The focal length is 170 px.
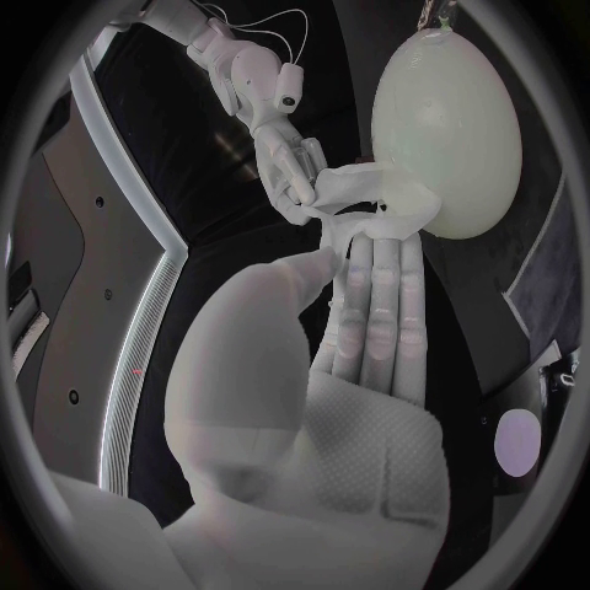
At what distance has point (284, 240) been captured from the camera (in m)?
0.982

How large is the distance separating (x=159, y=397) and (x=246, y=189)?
1320mm

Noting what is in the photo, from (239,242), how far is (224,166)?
474 millimetres

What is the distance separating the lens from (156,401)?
78.4 centimetres

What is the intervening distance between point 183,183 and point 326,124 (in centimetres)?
113.1

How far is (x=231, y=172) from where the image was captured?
104.0cm

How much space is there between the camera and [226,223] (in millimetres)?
1297

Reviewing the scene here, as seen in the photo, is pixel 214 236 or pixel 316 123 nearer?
pixel 316 123

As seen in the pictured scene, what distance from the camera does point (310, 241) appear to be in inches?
35.38

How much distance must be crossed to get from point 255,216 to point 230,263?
1.156 ft

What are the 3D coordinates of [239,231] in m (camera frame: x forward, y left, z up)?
(1.226, 0.453, 0.402)

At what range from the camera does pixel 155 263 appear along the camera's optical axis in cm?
110.6

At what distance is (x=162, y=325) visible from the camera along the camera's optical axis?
1104 mm

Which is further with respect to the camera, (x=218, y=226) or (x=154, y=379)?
(x=218, y=226)

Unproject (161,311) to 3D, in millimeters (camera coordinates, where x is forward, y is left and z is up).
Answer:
(1142, 1147, -105)

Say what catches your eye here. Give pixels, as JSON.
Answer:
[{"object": "sheet", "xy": [369, 196]}]

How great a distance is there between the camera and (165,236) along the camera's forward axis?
1.191m
